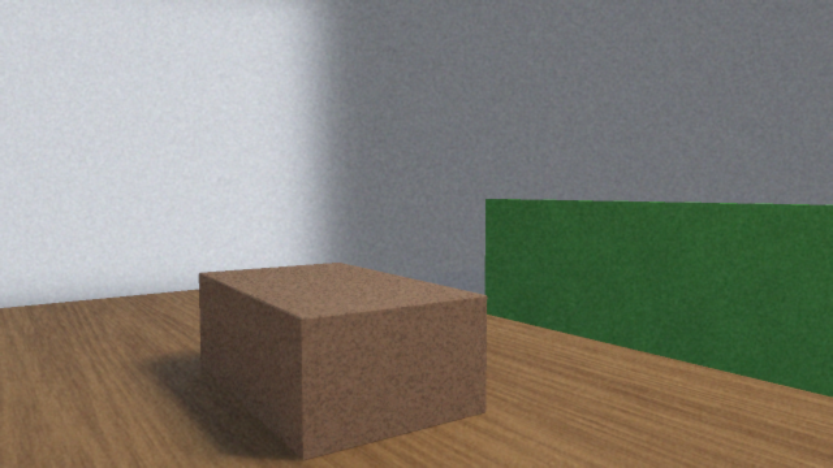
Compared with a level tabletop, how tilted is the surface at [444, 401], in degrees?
90
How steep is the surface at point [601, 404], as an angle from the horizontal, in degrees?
0
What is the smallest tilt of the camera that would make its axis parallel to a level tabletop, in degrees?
4
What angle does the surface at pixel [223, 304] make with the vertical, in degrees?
0
